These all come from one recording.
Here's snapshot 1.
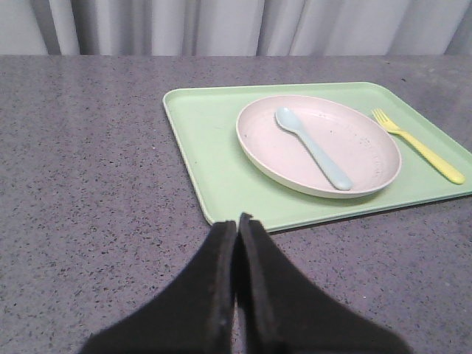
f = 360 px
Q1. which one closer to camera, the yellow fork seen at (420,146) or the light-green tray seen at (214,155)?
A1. light-green tray

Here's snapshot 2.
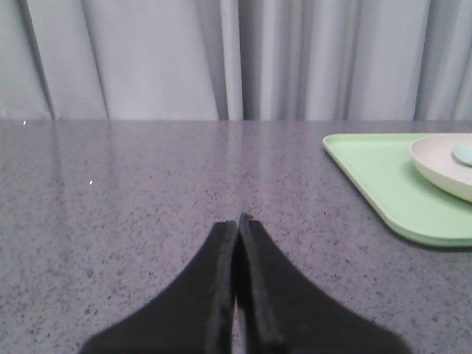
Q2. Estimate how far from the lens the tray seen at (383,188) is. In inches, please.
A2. 14.6

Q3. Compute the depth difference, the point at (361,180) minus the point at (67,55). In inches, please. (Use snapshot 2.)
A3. -8.1

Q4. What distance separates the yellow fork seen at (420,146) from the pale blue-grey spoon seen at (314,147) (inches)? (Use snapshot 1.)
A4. 6.1

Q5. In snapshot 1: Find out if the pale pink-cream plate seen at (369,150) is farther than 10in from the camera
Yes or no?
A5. yes

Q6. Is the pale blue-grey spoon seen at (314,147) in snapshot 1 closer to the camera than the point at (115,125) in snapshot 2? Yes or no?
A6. yes

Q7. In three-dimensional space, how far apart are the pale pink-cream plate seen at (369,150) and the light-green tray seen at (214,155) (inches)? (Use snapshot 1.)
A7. 7.8

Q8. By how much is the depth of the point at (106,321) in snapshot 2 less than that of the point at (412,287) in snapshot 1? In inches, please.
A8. 4.4

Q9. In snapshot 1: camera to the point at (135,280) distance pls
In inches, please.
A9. 11.3

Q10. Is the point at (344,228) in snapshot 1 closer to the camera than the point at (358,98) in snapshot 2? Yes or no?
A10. yes

